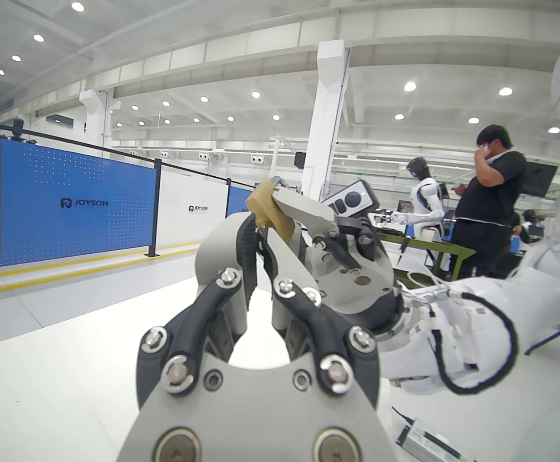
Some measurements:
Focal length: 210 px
nearer to lens (point (x=171, y=158) / point (x=247, y=375))	Point (x=247, y=375)
lens-to-point (x=104, y=194) distance	1.94 metres
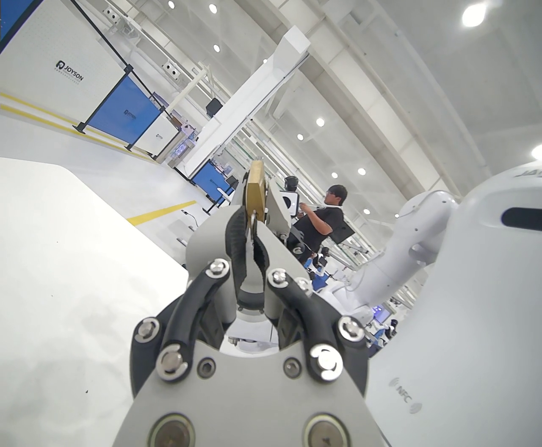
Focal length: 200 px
nearer to lens (point (x=271, y=157) / point (x=46, y=257))	Point (x=46, y=257)
lens-to-point (x=119, y=88) distance	2.71 metres
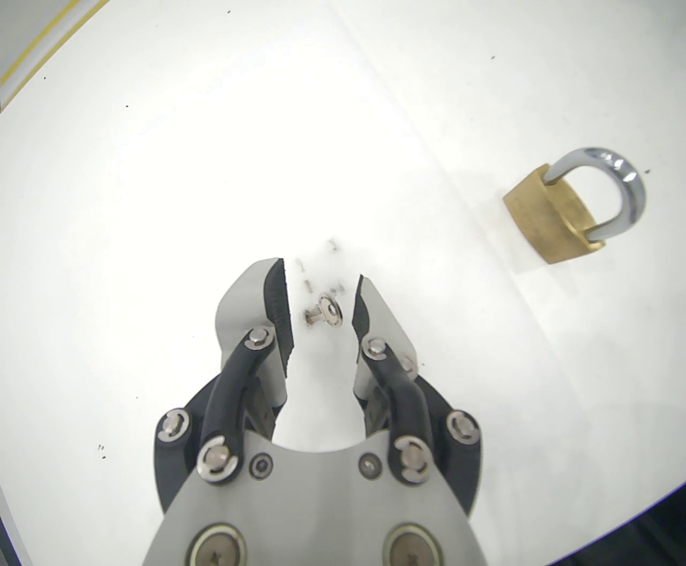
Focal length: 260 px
nearer to lens (the white table at (x=161, y=187) / the brass padlock at (x=552, y=221))	The brass padlock
lens-to-point (x=313, y=338) distance	0.15 metres
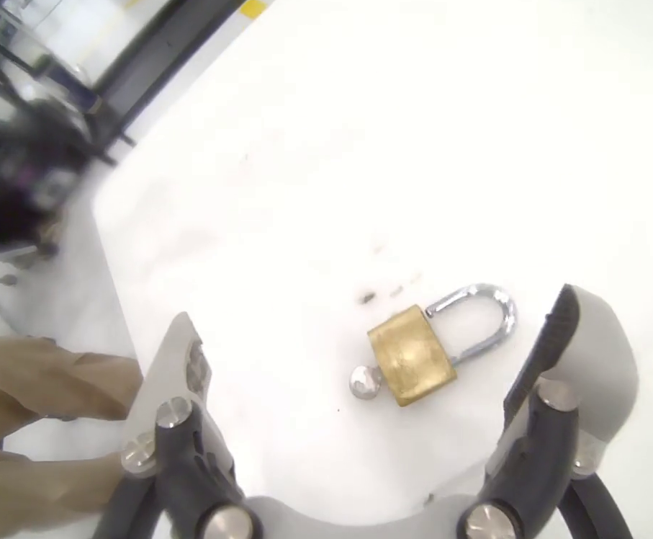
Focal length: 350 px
nearer to lens (the white table at (x=564, y=112) / the brass padlock at (x=412, y=362))	The brass padlock
lens-to-key at (x=367, y=384) distance	0.19 metres
